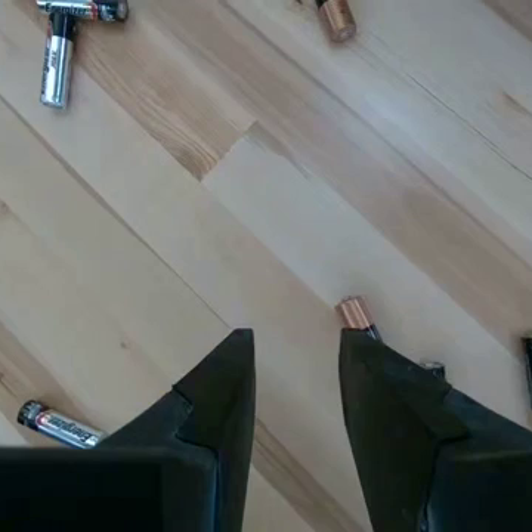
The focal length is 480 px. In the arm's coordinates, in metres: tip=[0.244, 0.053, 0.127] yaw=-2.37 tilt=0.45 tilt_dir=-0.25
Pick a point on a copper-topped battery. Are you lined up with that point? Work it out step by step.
Copper-topped battery: pixel (352, 308)
Where the gripper would land: (335, 315)
Error right in the picture ≈ 0.008 m
Error up in the picture ≈ 0.004 m
Picture right, in the arm's axes = (cos(yaw), sin(yaw)) = (cos(-2.37), sin(-2.37)) = (-0.717, -0.697)
Picture up, in the arm's axes = (-sin(yaw), cos(yaw)) = (0.697, -0.717)
Move = error right * picture right + error up * picture up = 0.008 * (-0.717, -0.697) + 0.004 * (0.697, -0.717) = (-0.003, -0.008) m
Goal = tip + move = (0.244, 0.053) + (-0.003, -0.008) = (0.241, 0.045) m
Distance to move = sqrt((-0.003)^2 + (-0.008)^2) = 0.009 m
Lined up (within 0.02 m)? 0.009 < 0.02, so yes
